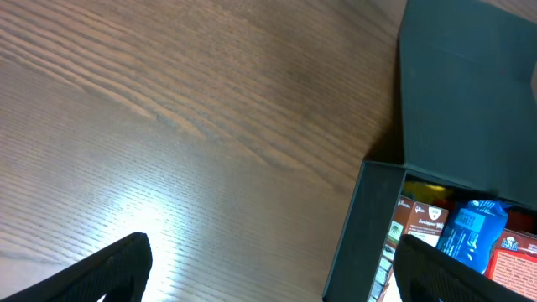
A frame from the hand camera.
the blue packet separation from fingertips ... 26cm.
